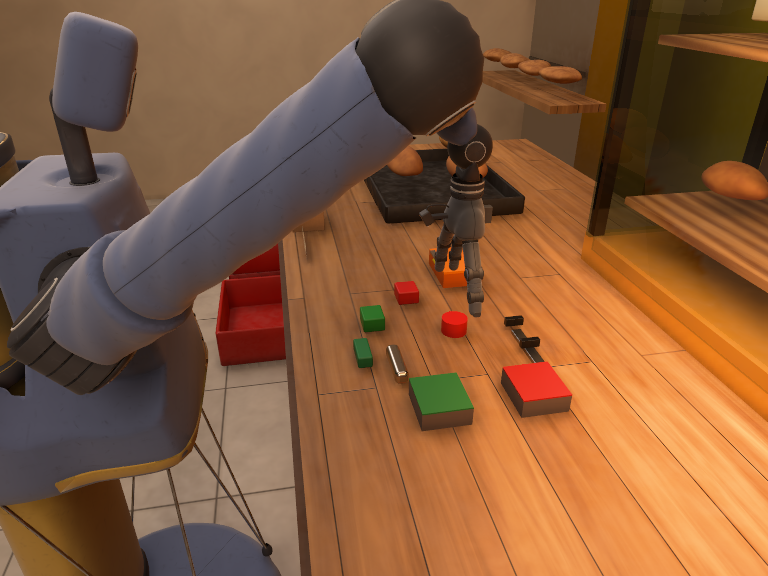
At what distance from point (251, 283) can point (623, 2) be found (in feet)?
8.08

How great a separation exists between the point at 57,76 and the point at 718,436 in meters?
1.16

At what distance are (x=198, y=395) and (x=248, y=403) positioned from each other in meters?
1.37

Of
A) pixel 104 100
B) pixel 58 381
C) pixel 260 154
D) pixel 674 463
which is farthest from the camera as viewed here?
pixel 674 463

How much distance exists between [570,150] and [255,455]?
100.00 inches

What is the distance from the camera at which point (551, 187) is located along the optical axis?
2101 millimetres

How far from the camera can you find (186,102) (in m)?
4.26

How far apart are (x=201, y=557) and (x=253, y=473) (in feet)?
1.71

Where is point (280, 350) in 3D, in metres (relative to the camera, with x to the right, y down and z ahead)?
(-0.471, 0.285, 2.607)

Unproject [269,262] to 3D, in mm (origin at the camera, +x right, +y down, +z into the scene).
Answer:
(-600, -134, 3001)

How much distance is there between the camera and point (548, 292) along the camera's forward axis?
4.603 feet

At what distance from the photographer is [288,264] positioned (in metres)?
1.54

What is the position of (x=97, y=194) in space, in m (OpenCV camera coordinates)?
(-0.413, -0.135, 0.826)

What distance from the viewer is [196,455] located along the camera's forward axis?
2.11m

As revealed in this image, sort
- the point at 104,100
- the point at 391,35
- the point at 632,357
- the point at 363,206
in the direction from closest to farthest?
the point at 391,35, the point at 104,100, the point at 632,357, the point at 363,206

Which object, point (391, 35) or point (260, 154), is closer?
point (391, 35)

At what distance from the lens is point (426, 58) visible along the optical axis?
47.3 centimetres

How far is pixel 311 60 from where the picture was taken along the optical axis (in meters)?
4.28

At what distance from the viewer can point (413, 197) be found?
1.98 metres

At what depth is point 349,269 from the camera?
1.51 m

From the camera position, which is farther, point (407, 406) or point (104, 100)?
point (407, 406)

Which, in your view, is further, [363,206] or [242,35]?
[242,35]

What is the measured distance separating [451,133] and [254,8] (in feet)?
12.16
